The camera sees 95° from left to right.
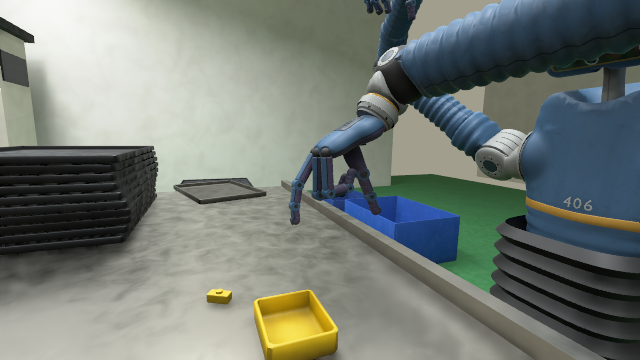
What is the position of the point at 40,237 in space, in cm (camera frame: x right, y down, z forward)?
(-69.0, 14.2, 72.7)

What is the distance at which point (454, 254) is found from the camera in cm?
267.5

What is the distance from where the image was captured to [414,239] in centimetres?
248.1

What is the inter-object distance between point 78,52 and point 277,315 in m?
5.654

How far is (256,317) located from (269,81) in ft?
17.852

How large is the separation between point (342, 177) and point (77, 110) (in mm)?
5576

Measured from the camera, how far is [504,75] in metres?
0.332

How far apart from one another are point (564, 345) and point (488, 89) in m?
9.226

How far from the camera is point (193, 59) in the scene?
16.180 ft

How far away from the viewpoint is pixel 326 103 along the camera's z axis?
5.889m

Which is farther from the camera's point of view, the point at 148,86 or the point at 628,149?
the point at 148,86

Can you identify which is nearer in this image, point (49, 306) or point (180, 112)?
point (49, 306)

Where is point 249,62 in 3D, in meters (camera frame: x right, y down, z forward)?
(-1.258, -2.096, 5.256)

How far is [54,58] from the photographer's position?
428.7 centimetres

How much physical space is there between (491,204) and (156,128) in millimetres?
5752

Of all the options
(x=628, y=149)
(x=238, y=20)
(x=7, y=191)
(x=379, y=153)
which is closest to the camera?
(x=628, y=149)

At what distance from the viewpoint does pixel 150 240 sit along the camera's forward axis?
0.826 metres

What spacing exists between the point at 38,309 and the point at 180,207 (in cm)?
71.2

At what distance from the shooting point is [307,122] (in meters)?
5.805

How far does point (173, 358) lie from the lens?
39.5 cm

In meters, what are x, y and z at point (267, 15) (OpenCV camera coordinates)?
(-0.935, -2.931, 5.251)

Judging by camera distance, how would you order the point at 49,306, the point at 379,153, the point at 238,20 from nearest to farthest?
the point at 49,306 → the point at 238,20 → the point at 379,153

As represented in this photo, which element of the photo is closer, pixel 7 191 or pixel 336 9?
pixel 7 191
